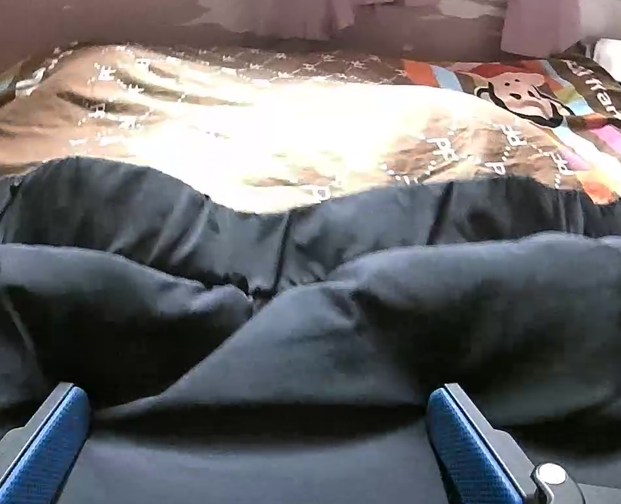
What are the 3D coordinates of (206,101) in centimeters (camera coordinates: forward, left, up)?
(53.6, 14.5, 22.0)

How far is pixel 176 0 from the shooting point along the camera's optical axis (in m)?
0.79

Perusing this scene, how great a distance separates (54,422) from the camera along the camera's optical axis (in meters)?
0.08

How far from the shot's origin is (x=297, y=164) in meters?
0.39

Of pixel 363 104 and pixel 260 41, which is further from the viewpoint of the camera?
pixel 260 41

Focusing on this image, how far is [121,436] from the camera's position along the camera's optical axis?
101 mm

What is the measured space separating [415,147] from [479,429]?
37.6 cm

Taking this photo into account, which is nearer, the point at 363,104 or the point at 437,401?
the point at 437,401

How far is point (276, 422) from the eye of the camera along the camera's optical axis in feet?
0.35

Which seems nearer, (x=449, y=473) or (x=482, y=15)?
(x=449, y=473)

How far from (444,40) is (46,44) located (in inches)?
41.97

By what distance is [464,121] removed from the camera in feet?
1.45

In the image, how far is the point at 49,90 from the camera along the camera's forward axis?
502mm

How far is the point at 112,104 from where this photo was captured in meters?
0.50

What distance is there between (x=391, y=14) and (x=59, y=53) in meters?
0.79

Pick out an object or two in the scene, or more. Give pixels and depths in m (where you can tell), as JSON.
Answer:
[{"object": "bulky black padded garment", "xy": [316, 326]}, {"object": "bed", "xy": [238, 131], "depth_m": 0.418}]

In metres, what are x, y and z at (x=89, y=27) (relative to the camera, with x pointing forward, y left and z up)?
(0.756, 0.514, 0.564)

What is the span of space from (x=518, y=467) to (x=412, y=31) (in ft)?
3.65
